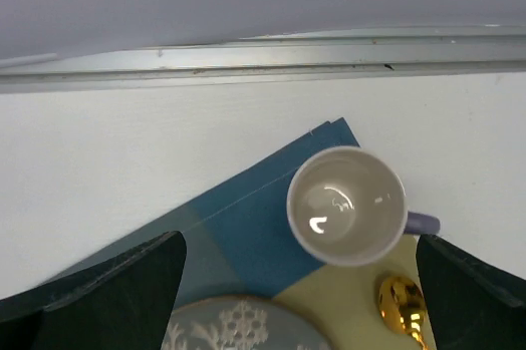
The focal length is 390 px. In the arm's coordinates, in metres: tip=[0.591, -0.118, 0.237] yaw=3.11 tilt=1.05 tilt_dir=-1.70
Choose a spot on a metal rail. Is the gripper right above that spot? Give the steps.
Metal rail: at (319, 54)
Spot straight below the gripper: (273, 249)
Gap right in the picture ≈ 0.038 m
Gap up in the picture ≈ 0.179 m
Picture right, in the arm's axes = (cos(yaw), sin(yaw)) = (cos(3.11), sin(3.11)) = (-1.000, 0.032)
Picture up, in the arm's axes = (-sin(yaw), cos(yaw)) = (-0.032, -1.000)
Move = gap right * picture right + gap up * picture up = 0.038 * (-1.000, 0.032) + 0.179 * (-0.032, -1.000) = (-0.044, -0.178) m
Target = tip + move = (0.591, -0.118) + (-0.044, -0.178) = (0.547, -0.296) m
Length of the move = sqrt((-0.044)^2 + (-0.178)^2) = 0.183 m
Lined up (within 0.02 m)? 0.183 >= 0.02, so no
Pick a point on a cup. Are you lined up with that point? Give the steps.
Cup: at (346, 205)
Spot straight below the gripper: (273, 249)
Gap right in the picture ≈ 0.064 m
Gap up in the picture ≈ 0.040 m
Picture right, in the arm's axes = (cos(yaw), sin(yaw)) = (cos(3.11), sin(3.11)) = (-1.000, 0.032)
Picture up, in the arm's axes = (-sin(yaw), cos(yaw)) = (-0.032, -1.000)
Move = gap right * picture right + gap up * picture up = 0.064 * (-1.000, 0.032) + 0.040 * (-0.032, -1.000) = (-0.065, -0.038) m
Target = tip + move = (0.591, -0.118) + (-0.065, -0.038) = (0.526, -0.156) m
Length of the move = sqrt((-0.065)^2 + (-0.038)^2) = 0.075 m
Lined up (within 0.02 m)? 0.075 >= 0.02, so no
